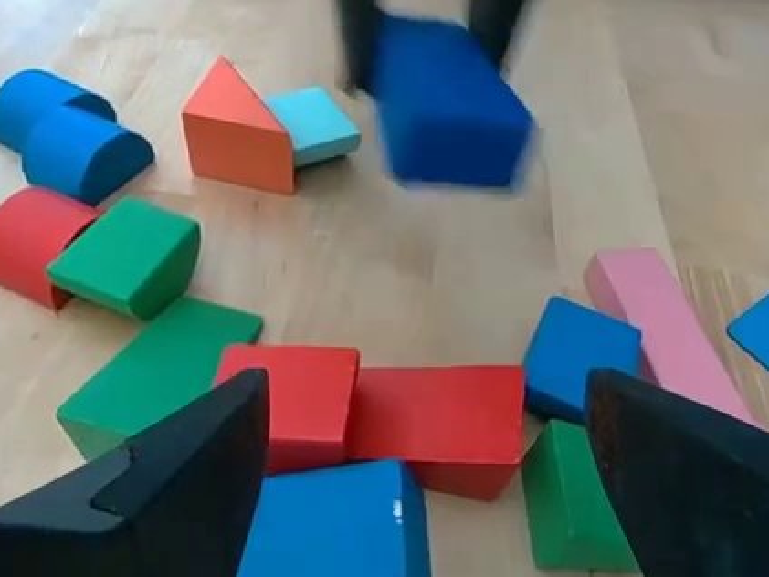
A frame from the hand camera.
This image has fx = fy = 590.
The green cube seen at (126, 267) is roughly 1.4 inches across.
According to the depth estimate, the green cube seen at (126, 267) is 6.9 inches from the camera.
